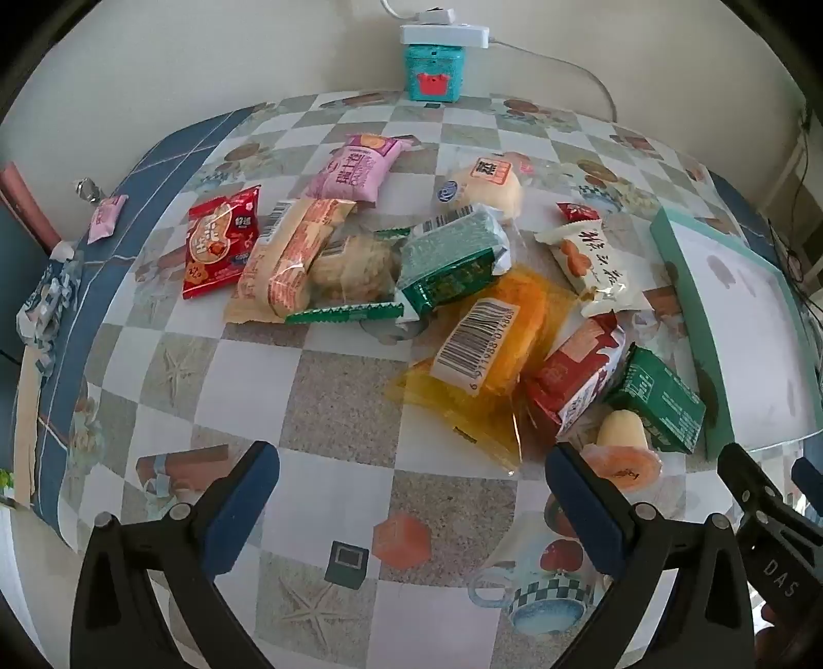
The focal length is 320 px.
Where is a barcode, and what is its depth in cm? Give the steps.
Position in the image: (489, 340)
Endpoints: (452, 330), (497, 352)
Apparent size = sqrt((497 - 452)^2 + (352 - 330)^2) = 50 px
True size ≈ 2.4 cm
Distance = focal length * true size / apparent size = 320 * 2.4 / 50 = 15.4 cm
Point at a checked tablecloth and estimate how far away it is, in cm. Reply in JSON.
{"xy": [329, 391], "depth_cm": 17.6}
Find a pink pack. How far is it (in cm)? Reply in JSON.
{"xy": [355, 168], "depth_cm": 21.3}
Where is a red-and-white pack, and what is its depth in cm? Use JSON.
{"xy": [576, 381], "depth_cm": 13.1}
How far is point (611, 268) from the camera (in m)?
0.186
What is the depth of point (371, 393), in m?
0.175
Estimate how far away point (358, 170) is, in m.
0.213
